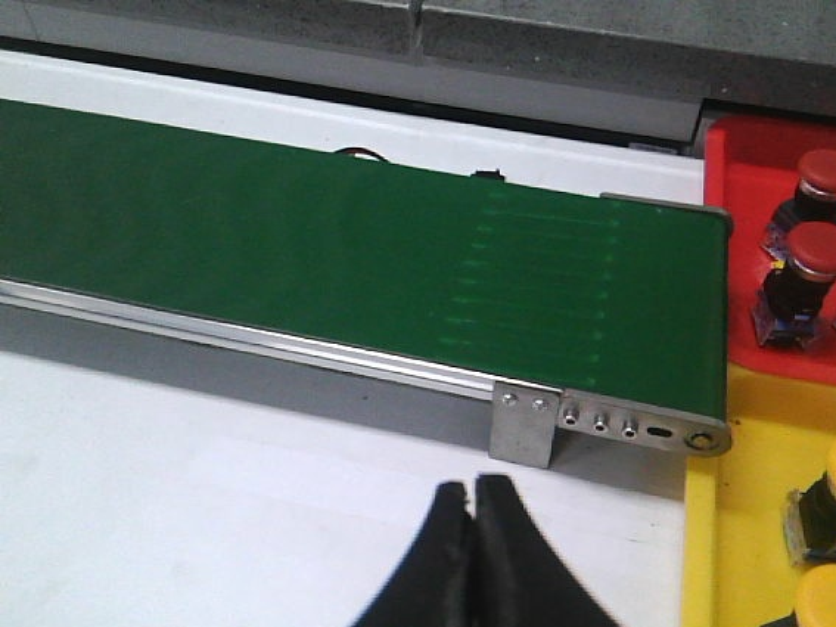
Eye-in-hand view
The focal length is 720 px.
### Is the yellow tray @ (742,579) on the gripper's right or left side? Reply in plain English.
Hmm, right.

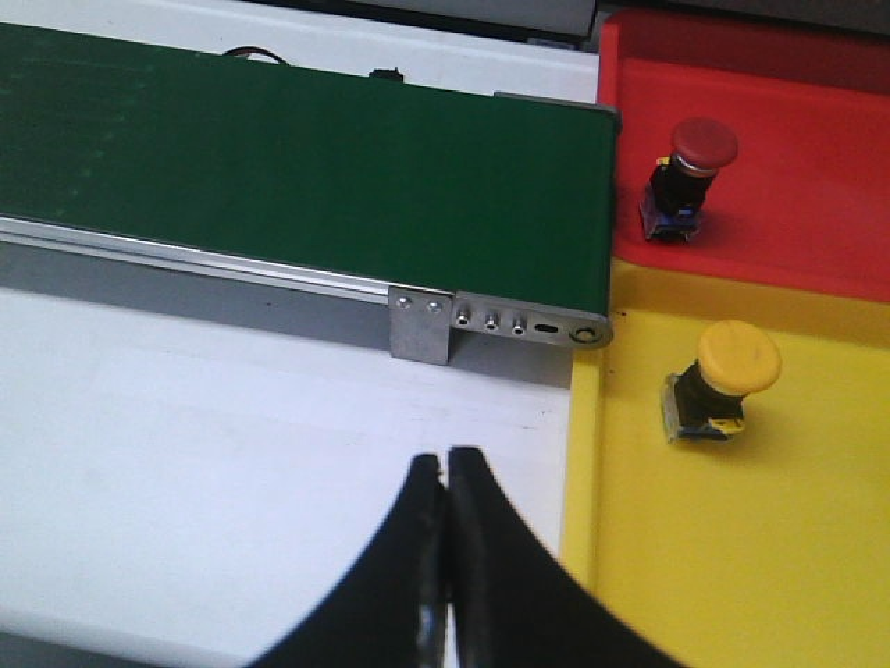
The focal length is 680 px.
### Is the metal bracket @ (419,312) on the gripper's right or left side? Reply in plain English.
Hmm, left.

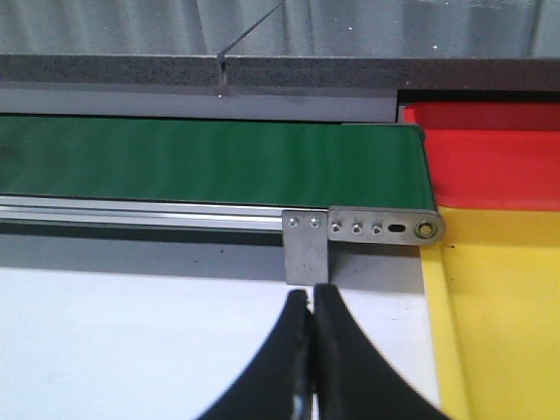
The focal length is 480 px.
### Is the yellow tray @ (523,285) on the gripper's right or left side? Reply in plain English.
Hmm, right.

